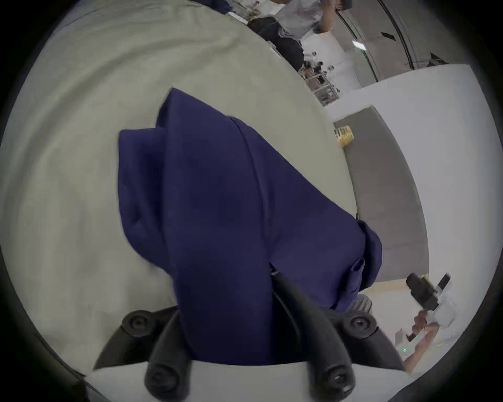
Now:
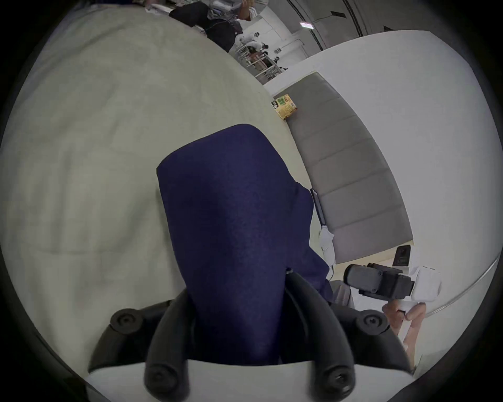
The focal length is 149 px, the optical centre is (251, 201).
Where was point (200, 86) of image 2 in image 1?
[301, 120]
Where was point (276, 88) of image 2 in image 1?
[336, 113]
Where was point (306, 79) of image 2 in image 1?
[363, 111]
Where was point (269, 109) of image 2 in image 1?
[332, 137]
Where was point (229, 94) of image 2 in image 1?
[314, 127]
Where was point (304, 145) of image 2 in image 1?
[355, 172]
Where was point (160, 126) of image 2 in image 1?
[296, 156]
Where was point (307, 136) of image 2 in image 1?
[359, 165]
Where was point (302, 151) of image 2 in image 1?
[353, 178]
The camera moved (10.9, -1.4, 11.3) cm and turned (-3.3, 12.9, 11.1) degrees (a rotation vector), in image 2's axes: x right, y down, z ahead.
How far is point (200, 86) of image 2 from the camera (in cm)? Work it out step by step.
Same point in image 1: (301, 120)
Lens distortion: too large to triangulate
Depth ≈ 22.4 cm
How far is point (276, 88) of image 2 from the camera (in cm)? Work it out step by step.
Same point in image 1: (336, 113)
Lens distortion: too large to triangulate
Depth ≈ 104.4 cm
